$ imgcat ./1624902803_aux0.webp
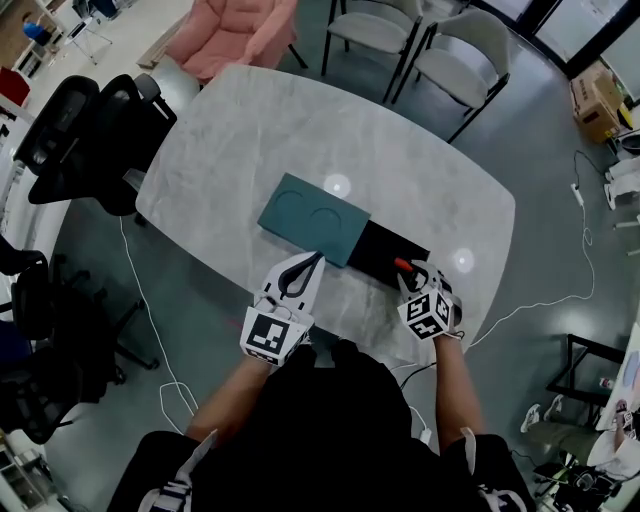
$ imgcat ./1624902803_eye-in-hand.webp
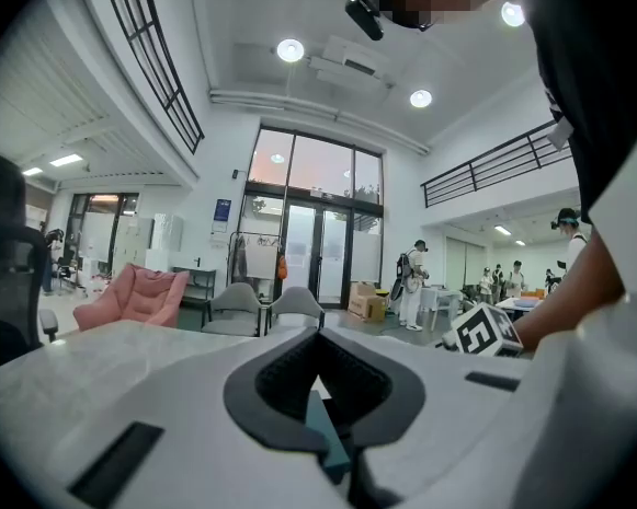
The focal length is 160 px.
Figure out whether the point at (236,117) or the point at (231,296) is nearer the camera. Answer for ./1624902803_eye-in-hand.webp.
The point at (231,296), I think.
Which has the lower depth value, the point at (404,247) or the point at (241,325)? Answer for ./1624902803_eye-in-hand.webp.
Should be the point at (241,325).
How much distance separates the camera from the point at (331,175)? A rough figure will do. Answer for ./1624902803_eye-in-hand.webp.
Close to 3.9 m.
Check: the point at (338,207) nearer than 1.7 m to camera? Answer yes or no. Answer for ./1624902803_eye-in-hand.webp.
no
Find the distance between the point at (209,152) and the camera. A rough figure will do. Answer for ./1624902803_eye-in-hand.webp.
It's 2.8 m away.
